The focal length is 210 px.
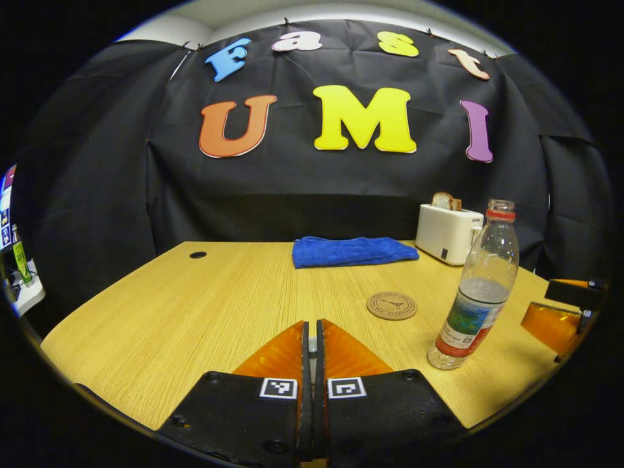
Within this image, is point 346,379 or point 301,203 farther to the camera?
point 301,203

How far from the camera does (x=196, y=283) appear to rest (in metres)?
0.380

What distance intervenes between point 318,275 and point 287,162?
16.69 inches

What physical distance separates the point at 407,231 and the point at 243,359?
65.6cm

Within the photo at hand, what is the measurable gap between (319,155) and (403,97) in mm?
424

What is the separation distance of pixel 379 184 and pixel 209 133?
0.651 metres

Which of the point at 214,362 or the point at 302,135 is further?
the point at 302,135

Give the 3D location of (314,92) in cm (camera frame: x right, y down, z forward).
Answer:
(0.6, -57.4, 58.0)

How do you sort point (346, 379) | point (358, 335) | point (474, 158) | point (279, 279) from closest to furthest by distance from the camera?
point (346, 379) → point (358, 335) → point (279, 279) → point (474, 158)

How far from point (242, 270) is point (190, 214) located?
42.1 cm

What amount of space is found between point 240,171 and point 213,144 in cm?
17.6

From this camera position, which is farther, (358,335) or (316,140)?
(316,140)

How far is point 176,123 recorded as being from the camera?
597 mm

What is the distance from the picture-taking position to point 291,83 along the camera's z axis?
585 mm

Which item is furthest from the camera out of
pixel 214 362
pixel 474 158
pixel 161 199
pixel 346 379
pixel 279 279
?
pixel 161 199

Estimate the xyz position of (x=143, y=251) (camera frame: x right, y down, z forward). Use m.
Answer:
(-0.668, 0.072, 0.623)

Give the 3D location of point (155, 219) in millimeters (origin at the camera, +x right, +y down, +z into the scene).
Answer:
(-636, -72, 669)

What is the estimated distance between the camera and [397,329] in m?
0.254

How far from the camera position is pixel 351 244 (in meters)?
0.581

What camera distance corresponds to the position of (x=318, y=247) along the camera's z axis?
573 mm

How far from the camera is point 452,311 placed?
15.3 cm

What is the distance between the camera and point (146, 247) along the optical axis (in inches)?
25.01

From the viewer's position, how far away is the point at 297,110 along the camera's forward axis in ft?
1.984
